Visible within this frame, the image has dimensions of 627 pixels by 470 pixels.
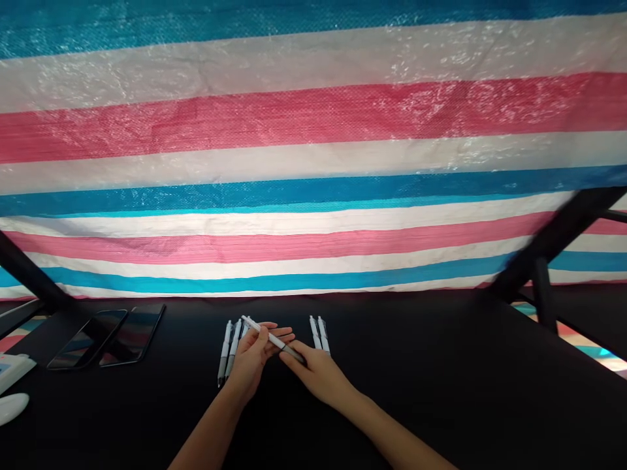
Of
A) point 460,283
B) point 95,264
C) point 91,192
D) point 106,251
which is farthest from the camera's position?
point 460,283

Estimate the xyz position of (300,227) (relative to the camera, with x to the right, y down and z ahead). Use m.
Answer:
(-0.023, -0.017, 0.356)

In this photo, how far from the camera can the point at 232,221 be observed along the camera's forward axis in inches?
13.39

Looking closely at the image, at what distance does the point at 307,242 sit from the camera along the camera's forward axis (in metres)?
0.379

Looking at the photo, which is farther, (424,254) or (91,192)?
(424,254)

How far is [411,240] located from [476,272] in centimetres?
27.1

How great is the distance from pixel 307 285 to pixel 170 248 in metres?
0.312

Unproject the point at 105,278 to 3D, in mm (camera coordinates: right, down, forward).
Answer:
(-484, 136, 395)

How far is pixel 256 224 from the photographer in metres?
0.344

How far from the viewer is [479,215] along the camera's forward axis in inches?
17.30

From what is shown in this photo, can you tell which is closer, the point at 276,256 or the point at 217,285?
the point at 276,256

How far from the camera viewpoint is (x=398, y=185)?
337mm

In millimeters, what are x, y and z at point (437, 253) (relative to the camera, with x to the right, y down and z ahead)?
(250, 51, 491)

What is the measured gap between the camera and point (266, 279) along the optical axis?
0.443 metres

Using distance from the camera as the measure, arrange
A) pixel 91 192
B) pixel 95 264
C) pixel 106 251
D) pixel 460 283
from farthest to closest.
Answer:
pixel 460 283 → pixel 95 264 → pixel 106 251 → pixel 91 192

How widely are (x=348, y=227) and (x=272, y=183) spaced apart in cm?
16.6

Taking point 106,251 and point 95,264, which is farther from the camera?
point 95,264

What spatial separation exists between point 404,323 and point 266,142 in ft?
2.487

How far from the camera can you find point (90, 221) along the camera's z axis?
1.045 ft

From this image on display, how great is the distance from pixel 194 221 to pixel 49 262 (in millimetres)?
416

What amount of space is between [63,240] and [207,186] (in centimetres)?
34.3

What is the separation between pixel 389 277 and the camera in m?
0.512

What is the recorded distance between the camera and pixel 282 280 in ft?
1.495
